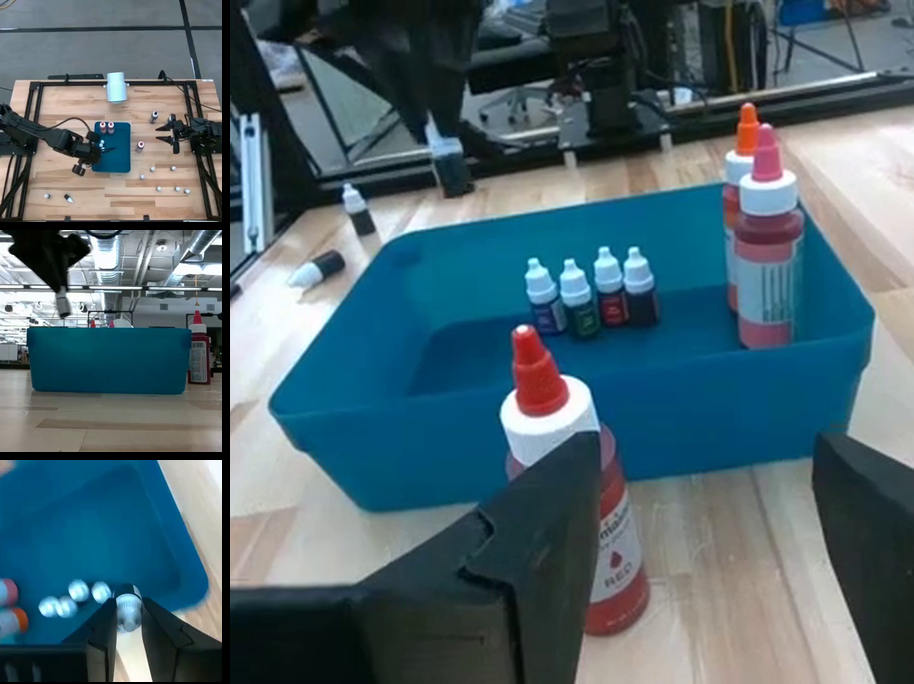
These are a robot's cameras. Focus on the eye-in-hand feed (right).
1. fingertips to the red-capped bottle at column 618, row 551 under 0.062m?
No
